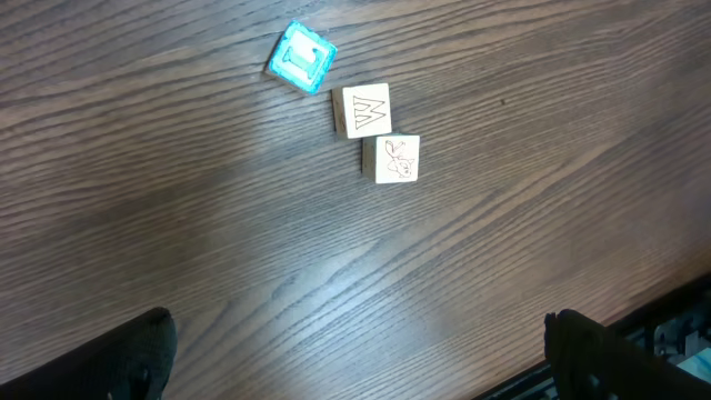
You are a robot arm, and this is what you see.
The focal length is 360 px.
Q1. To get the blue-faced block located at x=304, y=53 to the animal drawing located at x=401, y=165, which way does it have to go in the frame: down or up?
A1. Down

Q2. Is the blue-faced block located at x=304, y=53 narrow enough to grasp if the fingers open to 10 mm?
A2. No

